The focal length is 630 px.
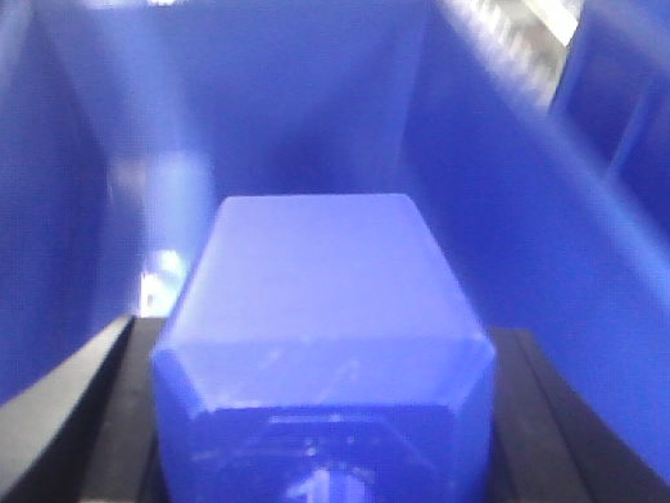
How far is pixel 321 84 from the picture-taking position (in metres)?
0.573

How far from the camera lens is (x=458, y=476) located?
7.9 cm

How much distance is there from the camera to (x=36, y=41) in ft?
1.549

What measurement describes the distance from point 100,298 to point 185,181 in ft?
0.493

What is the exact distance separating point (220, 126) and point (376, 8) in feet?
0.577

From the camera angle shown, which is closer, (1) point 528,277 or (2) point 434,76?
(1) point 528,277

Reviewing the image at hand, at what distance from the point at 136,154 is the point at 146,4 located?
0.144m

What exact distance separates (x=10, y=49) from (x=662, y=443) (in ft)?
1.519

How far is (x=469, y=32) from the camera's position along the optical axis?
0.480m

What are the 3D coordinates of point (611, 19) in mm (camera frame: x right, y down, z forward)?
(218, -183, 507)

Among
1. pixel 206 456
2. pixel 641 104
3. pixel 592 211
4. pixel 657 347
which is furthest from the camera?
pixel 641 104

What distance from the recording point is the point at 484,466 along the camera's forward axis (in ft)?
0.272

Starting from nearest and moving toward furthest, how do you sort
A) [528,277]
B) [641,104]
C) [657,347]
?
[657,347], [528,277], [641,104]

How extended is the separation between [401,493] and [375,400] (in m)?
0.014

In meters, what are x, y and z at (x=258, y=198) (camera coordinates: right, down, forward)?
(-0.016, -0.011, 0.128)

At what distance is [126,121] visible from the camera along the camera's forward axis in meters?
0.563

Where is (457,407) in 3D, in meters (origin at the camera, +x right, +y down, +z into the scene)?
(0.014, 0.018, 0.074)

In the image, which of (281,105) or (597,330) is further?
(281,105)

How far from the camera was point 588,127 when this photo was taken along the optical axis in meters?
0.579

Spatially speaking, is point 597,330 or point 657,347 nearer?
point 657,347

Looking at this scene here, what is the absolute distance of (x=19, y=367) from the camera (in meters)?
0.367

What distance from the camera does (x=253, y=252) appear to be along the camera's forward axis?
0.337 ft

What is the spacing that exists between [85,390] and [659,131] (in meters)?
0.497
